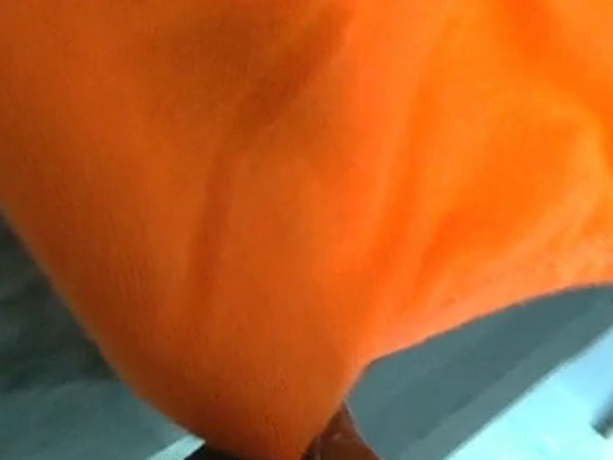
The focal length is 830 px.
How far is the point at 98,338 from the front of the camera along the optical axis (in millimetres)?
87

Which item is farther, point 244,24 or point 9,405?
point 9,405

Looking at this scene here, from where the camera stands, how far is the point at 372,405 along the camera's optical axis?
0.199m

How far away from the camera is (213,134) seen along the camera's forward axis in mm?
84

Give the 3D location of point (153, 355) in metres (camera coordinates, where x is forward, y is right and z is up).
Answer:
(0.089, -0.016, -0.013)

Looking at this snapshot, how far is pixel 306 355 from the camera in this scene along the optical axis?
0.100 m

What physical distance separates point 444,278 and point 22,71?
0.227 ft

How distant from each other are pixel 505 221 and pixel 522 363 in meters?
0.168

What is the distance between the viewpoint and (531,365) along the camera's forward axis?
0.289m

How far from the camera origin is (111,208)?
0.078 metres

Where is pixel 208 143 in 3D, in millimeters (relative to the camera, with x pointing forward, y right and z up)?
(84, -10, 9)

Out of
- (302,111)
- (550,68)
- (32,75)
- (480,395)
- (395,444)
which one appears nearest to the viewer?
(32,75)

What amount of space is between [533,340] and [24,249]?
212 mm

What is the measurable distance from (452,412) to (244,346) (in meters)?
0.177

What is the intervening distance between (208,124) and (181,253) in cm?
1.3

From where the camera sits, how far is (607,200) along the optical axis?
13.8cm

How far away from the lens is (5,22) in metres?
0.064

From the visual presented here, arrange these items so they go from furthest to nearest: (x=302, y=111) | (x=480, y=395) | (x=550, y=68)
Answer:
(x=480, y=395) > (x=550, y=68) > (x=302, y=111)

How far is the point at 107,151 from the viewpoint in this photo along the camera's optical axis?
76mm

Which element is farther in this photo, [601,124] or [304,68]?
[601,124]

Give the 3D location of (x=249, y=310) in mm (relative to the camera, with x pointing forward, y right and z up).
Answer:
(92, -6, -9)

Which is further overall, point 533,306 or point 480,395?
point 480,395

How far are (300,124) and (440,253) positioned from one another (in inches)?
1.42
